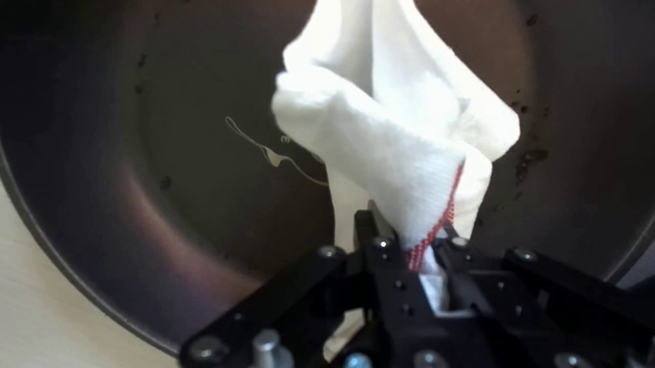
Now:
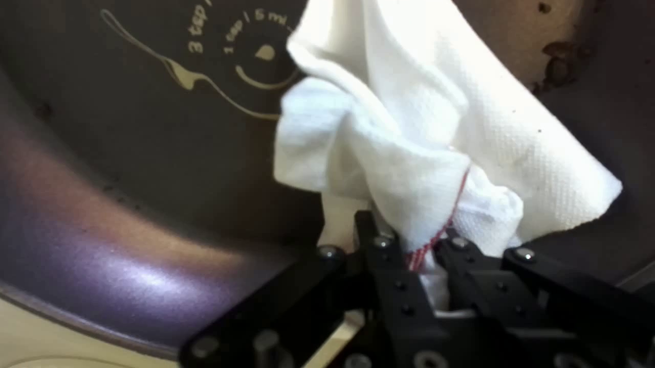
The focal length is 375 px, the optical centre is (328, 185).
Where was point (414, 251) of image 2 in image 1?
moved
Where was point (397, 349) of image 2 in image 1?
on the gripper
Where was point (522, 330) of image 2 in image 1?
on the gripper
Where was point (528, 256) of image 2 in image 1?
on the gripper
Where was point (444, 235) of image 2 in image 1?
moved
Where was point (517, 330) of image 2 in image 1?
on the gripper
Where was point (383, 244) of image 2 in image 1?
on the gripper
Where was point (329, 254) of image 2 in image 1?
on the gripper
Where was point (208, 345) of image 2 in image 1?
on the gripper
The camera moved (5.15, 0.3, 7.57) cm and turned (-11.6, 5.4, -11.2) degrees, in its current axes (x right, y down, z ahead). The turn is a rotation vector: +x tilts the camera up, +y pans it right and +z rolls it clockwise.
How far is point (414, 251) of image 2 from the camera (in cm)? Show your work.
In image 1: it moved, so can't triangulate
Depth by eye ≈ 13.4 cm
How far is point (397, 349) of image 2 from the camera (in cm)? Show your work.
In image 1: it moves with the camera, so can't triangulate
Depth by eye ≈ 7.5 cm
